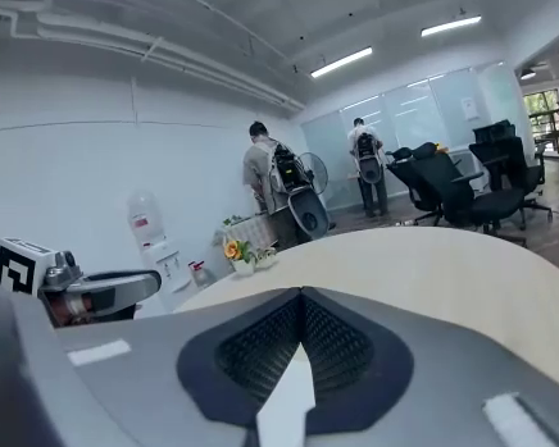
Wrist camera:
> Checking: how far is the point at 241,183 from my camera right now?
287 centimeters
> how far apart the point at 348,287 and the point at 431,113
453 centimeters
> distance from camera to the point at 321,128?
419 centimeters
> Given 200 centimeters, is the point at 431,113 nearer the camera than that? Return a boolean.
false
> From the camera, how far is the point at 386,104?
327 centimeters
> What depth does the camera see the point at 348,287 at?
46 centimeters
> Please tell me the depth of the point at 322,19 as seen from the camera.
220 centimeters
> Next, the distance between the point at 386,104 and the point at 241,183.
349 centimeters
